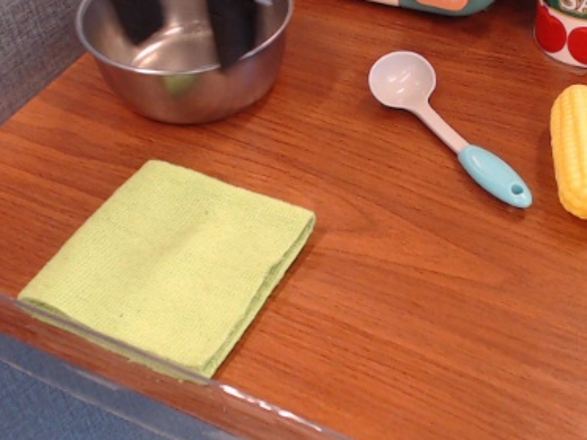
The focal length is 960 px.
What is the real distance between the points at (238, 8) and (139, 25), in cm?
7.5
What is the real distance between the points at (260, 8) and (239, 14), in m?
0.018
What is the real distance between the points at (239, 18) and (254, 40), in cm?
1.6
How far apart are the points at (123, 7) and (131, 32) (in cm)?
1.4
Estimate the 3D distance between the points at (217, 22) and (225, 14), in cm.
0.8
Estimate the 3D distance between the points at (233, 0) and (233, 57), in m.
0.029
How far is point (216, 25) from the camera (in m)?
0.420
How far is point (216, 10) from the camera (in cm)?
41.3
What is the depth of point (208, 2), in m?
0.413
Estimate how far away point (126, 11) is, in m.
0.454
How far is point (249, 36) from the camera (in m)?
0.442
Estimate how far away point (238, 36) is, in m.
0.435
